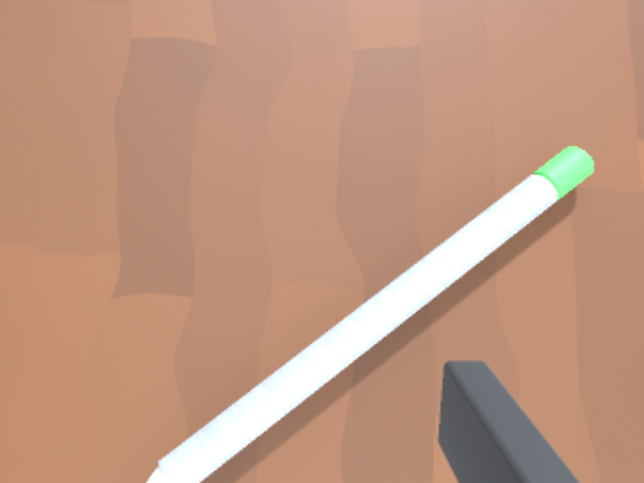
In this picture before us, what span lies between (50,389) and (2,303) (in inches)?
0.92

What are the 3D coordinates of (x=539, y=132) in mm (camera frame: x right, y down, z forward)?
(58, -30, 183)

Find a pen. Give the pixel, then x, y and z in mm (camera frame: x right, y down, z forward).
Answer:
(361, 330), at (9, 20, 155)

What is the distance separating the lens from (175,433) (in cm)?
15.1

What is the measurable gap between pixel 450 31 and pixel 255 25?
2.15 inches

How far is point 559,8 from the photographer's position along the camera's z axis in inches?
7.50

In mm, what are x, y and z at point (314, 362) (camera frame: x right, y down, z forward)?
(-2, 27, 152)

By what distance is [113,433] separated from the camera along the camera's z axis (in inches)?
5.84

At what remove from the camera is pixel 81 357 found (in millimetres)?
149

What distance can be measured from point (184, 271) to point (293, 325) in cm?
3.0

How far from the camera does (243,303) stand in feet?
0.522

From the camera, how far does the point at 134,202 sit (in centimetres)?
15.7

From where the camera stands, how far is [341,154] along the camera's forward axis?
17.0cm

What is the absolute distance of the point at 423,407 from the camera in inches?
6.47
